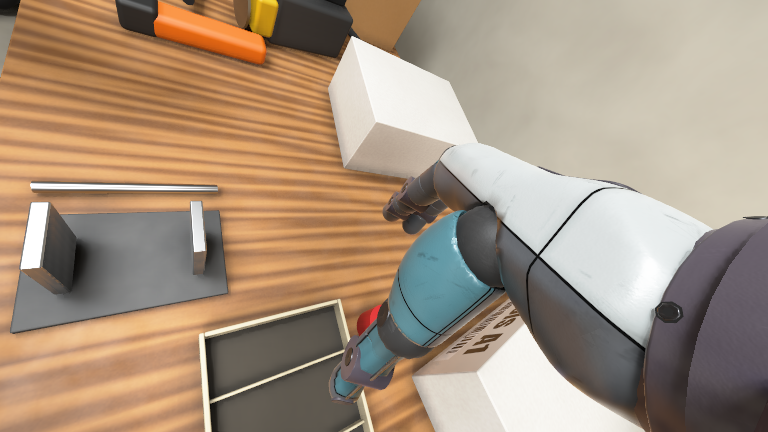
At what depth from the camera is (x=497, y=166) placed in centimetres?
10.5

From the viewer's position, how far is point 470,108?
120.9 cm

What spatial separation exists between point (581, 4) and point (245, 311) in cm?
125.9

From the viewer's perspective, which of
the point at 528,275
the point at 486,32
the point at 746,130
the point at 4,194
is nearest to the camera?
the point at 528,275

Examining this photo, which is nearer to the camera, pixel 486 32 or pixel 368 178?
pixel 368 178

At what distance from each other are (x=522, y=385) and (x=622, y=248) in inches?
18.10

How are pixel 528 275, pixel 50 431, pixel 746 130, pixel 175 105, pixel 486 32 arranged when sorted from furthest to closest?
pixel 486 32, pixel 746 130, pixel 175 105, pixel 50 431, pixel 528 275

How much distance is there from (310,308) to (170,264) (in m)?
0.20

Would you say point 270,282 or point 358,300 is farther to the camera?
point 358,300

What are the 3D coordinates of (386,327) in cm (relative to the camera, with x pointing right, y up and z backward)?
(0.1, -5.0, -12.1)

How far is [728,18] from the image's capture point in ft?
2.10

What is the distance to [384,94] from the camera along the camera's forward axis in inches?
23.75

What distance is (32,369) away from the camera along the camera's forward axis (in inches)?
11.17

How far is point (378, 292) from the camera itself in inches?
21.39

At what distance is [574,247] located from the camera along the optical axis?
0.07 m

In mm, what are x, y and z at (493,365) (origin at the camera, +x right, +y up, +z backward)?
(162, -221, -401)

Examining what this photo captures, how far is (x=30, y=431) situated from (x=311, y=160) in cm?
51.7

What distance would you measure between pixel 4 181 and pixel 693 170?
1.31 metres

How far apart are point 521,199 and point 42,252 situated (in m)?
0.41

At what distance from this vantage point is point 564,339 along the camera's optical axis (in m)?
0.07

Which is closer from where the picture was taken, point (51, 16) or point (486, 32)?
point (51, 16)

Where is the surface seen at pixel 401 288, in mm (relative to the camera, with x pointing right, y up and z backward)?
(7, -30, -112)

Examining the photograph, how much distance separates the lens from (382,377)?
0.14 meters
